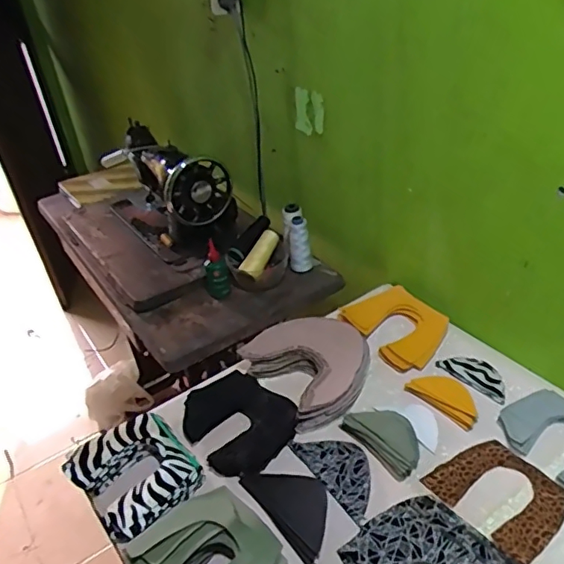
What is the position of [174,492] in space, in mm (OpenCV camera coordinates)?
(-135, 263, 682)

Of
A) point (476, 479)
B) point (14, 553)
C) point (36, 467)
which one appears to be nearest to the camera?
point (476, 479)

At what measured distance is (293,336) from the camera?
88.0 cm

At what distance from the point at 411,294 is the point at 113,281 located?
0.611 m

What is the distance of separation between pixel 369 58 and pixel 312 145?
25.5 centimetres

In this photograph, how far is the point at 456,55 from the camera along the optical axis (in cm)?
71.1

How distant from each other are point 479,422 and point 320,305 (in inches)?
15.67

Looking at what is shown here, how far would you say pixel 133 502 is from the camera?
66.8 cm

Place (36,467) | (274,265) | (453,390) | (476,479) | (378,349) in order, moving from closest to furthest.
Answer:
(476,479) → (453,390) → (378,349) → (274,265) → (36,467)

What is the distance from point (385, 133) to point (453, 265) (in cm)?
23.7

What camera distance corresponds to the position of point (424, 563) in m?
0.589

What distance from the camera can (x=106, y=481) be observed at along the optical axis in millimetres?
732

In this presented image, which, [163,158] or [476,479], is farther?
[163,158]

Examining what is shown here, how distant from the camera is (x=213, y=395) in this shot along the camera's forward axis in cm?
82.4

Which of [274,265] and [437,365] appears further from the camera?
[274,265]

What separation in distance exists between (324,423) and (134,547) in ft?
0.966

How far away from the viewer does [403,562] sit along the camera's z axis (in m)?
0.595

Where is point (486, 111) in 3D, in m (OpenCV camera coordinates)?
(0.265, -0.221, 0.710)

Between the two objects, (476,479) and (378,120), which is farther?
(378,120)

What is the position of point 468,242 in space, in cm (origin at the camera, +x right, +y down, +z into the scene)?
(27.5, -5.9, 80.7)

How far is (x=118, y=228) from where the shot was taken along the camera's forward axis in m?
1.304

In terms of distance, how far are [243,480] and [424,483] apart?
0.762 ft

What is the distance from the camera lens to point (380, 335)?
0.906 meters
